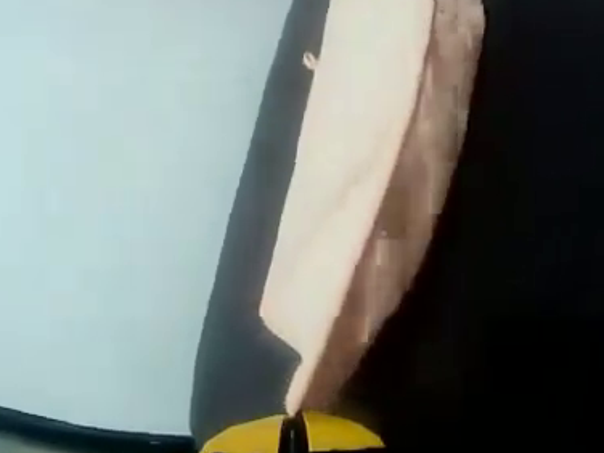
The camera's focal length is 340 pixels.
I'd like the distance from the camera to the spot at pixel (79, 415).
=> 52.5 cm
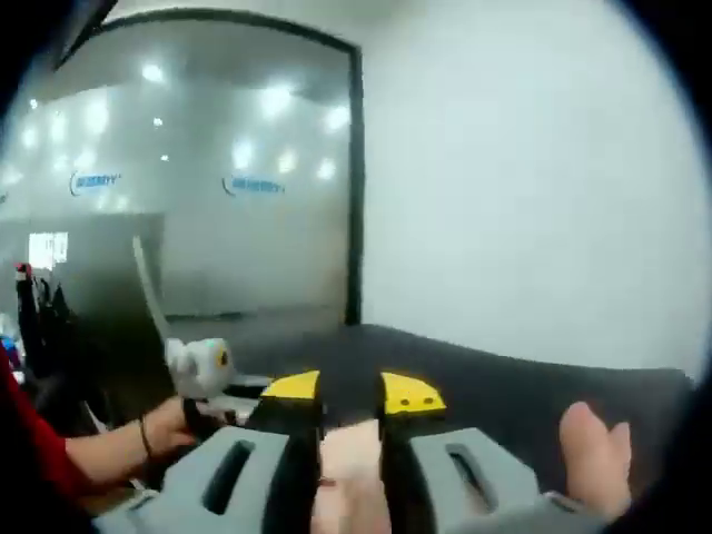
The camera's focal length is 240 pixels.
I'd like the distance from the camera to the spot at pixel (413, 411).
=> 7.4 cm
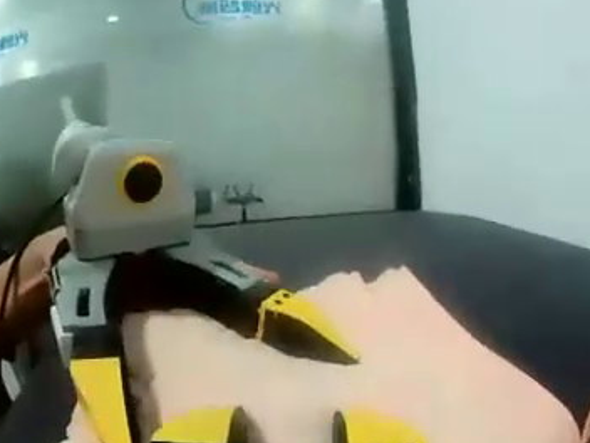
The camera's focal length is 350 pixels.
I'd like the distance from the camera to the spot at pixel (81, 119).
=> 71.9 cm
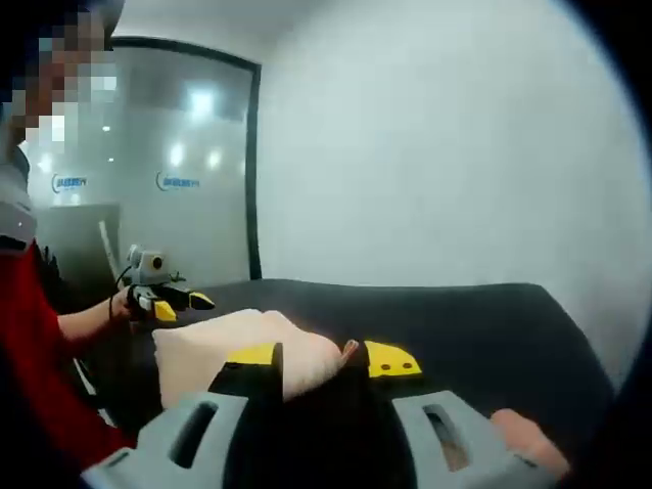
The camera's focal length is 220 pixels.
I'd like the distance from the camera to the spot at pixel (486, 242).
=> 47.3 cm
